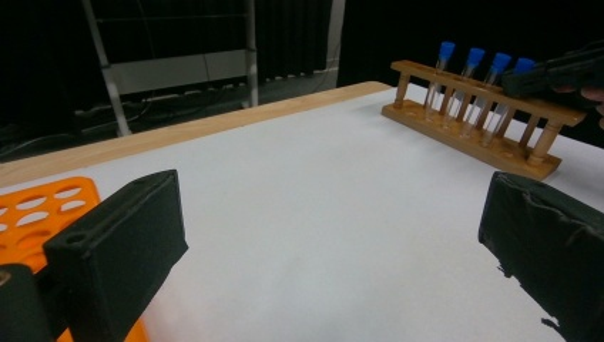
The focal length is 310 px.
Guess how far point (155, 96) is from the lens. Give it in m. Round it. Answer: 2.0
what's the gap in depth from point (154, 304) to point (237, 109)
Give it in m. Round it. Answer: 1.8
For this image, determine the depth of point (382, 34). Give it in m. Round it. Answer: 1.3
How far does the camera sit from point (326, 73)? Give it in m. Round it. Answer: 2.8
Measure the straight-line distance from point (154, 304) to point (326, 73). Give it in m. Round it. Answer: 2.8
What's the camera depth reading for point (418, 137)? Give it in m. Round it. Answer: 0.5
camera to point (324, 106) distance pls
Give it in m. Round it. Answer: 0.6
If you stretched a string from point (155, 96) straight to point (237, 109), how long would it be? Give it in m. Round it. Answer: 0.6
